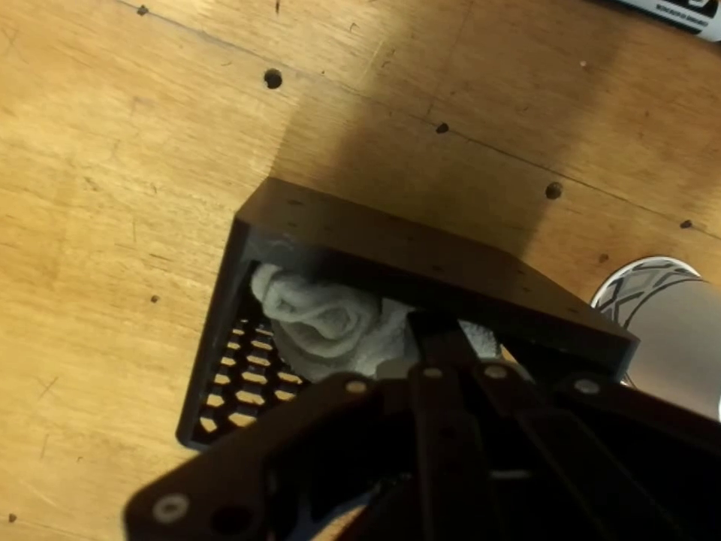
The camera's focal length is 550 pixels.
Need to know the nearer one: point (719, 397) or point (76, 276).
Point (719, 397).
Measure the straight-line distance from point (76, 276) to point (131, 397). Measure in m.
0.076 m.
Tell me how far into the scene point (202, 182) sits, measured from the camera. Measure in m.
0.285 m.
